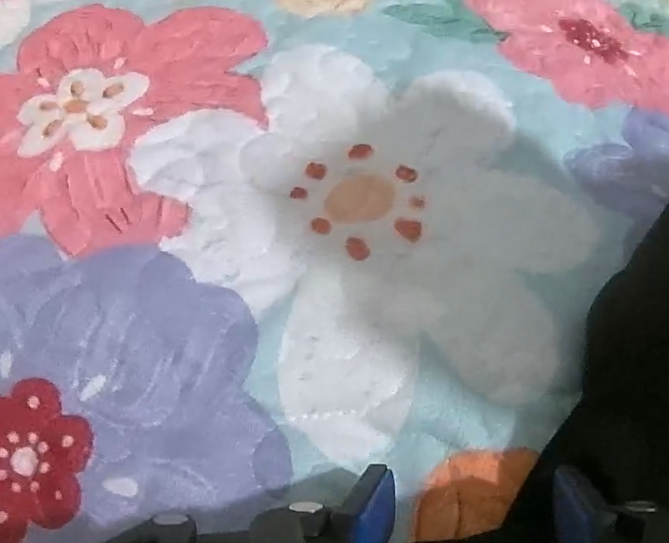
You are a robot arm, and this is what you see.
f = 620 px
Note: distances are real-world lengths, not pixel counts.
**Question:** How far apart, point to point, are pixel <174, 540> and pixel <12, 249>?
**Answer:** 14.2 cm.

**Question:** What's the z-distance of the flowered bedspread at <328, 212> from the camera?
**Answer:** 21.3 cm.

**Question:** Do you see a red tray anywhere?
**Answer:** Nope.

